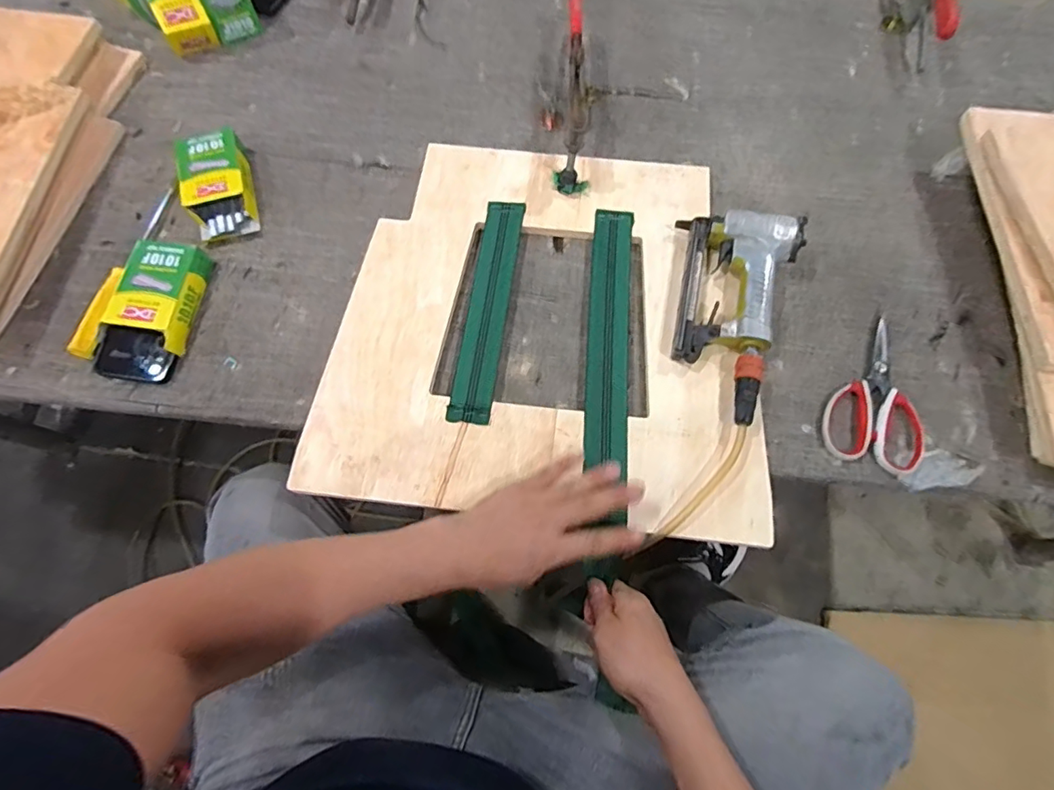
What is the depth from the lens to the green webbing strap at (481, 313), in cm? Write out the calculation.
Opposite edges: (509, 203), (466, 422)
Real size across the line of sight ≈ 26.2 cm
Size in pixels = √((509 − 466)² + (422 − 203)²) = 223 px
Focal length ≈ 530 px
Distance from the camera = focal length × real size ÷ size in pixels = 530 × 26.2 ÷ 223 = 62.3 cm
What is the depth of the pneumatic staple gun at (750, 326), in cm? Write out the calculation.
Opposite edges: (764, 212), (738, 426)
Real size across the line of sight ≈ 24.0 cm
Size in pixels = √((764 − 738)² + (426 − 212)²) = 216 px
Distance from the camera = focal length × real size ÷ size in pixels = 530 × 24.0 ÷ 216 = 58.9 cm
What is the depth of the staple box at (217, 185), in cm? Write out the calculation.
Opposite edges: (205, 133), (227, 240)
Real size across the line of sight ≈ 13.9 cm
Size in pixels = √((227 − 205)² + (240 − 133)²) = 109 px
Distance from the camera = focal length × real size ÷ size in pixels = 530 × 13.9 ÷ 109 = 67.6 cm
